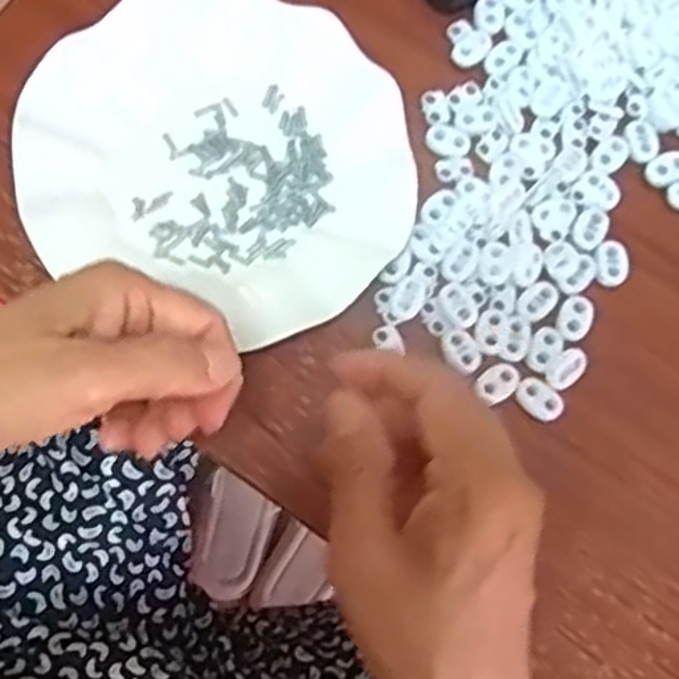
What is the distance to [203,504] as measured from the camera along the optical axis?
0.884 m

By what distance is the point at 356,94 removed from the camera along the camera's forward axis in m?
0.452

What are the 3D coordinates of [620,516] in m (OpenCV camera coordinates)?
(0.127, 0.083, 0.427)

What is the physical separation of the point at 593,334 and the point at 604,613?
0.428 ft

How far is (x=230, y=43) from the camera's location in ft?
1.490

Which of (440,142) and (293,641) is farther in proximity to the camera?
(293,641)

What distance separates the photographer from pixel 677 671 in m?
0.412

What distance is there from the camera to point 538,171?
1.531 ft

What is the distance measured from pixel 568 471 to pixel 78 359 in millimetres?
250

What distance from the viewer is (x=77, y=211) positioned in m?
0.412

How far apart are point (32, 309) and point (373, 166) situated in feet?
0.697

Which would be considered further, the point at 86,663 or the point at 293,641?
the point at 293,641

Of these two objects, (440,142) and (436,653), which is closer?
(436,653)

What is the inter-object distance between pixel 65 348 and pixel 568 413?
25.4cm

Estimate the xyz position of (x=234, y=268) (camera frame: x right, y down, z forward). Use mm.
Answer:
(-52, -34, 426)

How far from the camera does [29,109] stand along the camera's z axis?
40.9 centimetres

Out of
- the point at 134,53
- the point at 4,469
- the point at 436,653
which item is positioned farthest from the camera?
the point at 4,469

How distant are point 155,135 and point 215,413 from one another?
0.610ft

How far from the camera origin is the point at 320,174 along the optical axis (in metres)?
0.447

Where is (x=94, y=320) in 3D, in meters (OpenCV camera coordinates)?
(-0.084, -0.006, 0.292)

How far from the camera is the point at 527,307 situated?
1.456 feet

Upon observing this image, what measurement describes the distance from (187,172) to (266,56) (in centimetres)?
7.5

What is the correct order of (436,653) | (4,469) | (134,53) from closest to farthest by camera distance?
(436,653) < (134,53) < (4,469)
